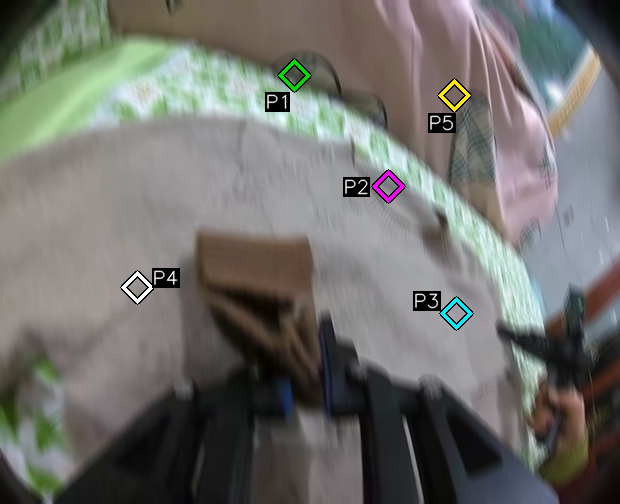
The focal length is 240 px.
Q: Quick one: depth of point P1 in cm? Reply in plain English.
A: It's 26.7 cm away.
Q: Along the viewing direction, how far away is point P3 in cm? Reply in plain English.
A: 22.8 cm.
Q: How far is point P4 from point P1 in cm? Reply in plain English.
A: About 33.2 cm.
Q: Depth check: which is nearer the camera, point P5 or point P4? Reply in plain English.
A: The nearer one is point P4.
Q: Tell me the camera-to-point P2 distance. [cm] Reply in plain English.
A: About 24.7 cm from the camera.
